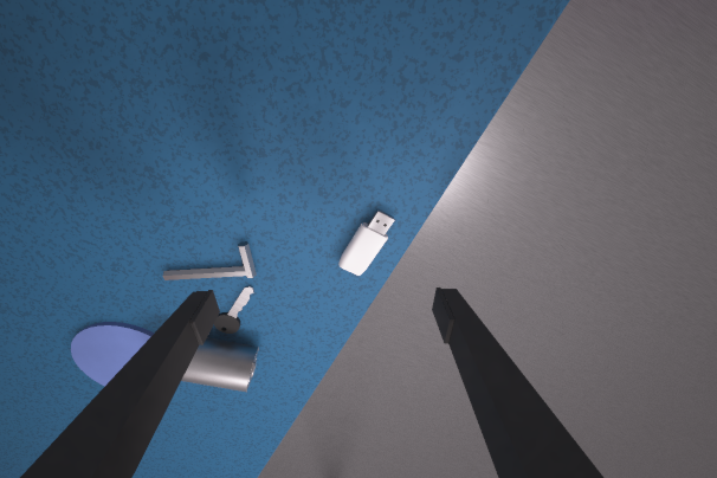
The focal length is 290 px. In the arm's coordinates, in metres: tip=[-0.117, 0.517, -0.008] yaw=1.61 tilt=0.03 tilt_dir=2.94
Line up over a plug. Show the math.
Plug: at (366, 243)
Where the gripper would land: (329, 236)
Error right in the image ≈ 0.023 m
Error up in the image ≈ -0.001 m
Image right, in the arm's axes = (cos(yaw), sin(yaw)) = (cos(1.61), sin(1.61)) = (-0.039, 0.999)
Image up, in the arm's axes = (-sin(yaw), cos(yaw)) = (-0.999, -0.039)
Move = error right × image right + error up × image up = 0.023 × (-0.039, 0.999) + (-0.001) × (-0.999, -0.039) = (0.000, 0.023) m
Target = tip + move = (-0.117, 0.517) + (0.000, 0.023) = (-0.117, 0.540) m
Length of the move = √(0.000² + 0.023²) = 0.023 m
Lined up before moving (within 0.02 m)? 0.023 ≥ 0.02, so no
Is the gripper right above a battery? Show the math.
Battery: at (223, 365)
Where the gripper would land: (329, 236)
Error right in the image ≈ -0.079 m
Error up in the image ≈ -0.089 m
Image right, in the arm's axes = (cos(yaw), sin(yaw)) = (cos(1.61), sin(1.61)) = (-0.039, 0.999)
Image up, in the arm's axes = (-sin(yaw), cos(yaw)) = (-0.999, -0.039)
Move = error right × image right + error up × image up = -0.079 × (-0.039, 0.999) + (-0.089) × (-0.999, -0.039) = (0.092, -0.075) m
Target = tip + move = (-0.117, 0.517) + (0.092, -0.075) = (-0.025, 0.442) m
Length of the move = √(0.092² + (-0.075)²) = 0.119 m
Lined up (within 0.02 m)? 0.119 ≥ 0.02, so no
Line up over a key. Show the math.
Key: at (231, 317)
Where the gripper would land: (329, 236)
Error right in the image ≈ -0.076 m
Error up in the image ≈ -0.066 m
Image right, in the arm's axes = (cos(yaw), sin(yaw)) = (cos(1.61), sin(1.61)) = (-0.039, 0.999)
Image up, in the arm's axes = (-sin(yaw), cos(yaw)) = (-0.999, -0.039)
Move = error right × image right + error up × image up = -0.076 × (-0.039, 0.999) + (-0.066) × (-0.999, -0.039) = (0.069, -0.073) m
Target = tip + move = (-0.117, 0.517) + (0.069, -0.073) = (-0.048, 0.444) m
Length of the move = √(0.069² + (-0.073)²) = 0.100 m
Lined up before moving (within 0.02 m)? 0.100 ≥ 0.02, so no
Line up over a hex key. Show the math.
Hex key: at (218, 271)
Where the gripper would land: (329, 236)
Error right in the image ≈ -0.075 m
Error up in the image ≈ -0.022 m
Image right, in the arm's axes = (cos(yaw), sin(yaw)) = (cos(1.61), sin(1.61)) = (-0.039, 0.999)
Image up, in the arm's axes = (-sin(yaw), cos(yaw)) = (-0.999, -0.039)
Move = error right × image right + error up × image up = -0.075 × (-0.039, 0.999) + (-0.022) × (-0.999, -0.039) = (0.025, -0.074) m
Target = tip + move = (-0.117, 0.517) + (0.025, -0.074) = (-0.092, 0.443) m
Length of the move = √(0.025² + (-0.074)²) = 0.078 m
Lined up before moving (within 0.02 m)? 0.078 ≥ 0.02, so no
